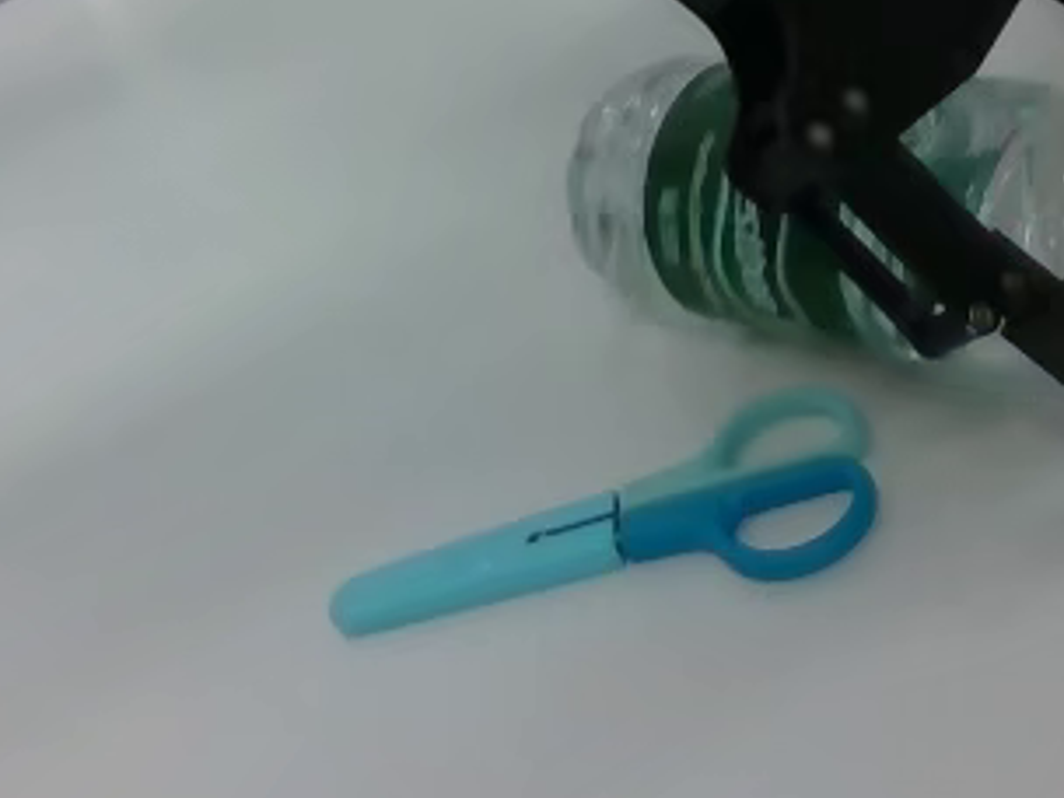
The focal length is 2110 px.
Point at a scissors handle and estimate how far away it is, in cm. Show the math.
Position in the image: (705, 519)
Opposite edges: (630, 561), (875, 499)
Size in the image = sqrt((875 - 630)^2 + (561 - 499)^2) = 253 px
Physical size ≈ 5.3 cm
Depth = focal length * physical size / size in the image = 2110 * 5.3 / 253 = 44.2 cm
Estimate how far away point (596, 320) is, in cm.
51.7
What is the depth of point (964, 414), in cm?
43.9
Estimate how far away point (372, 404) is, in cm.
52.5
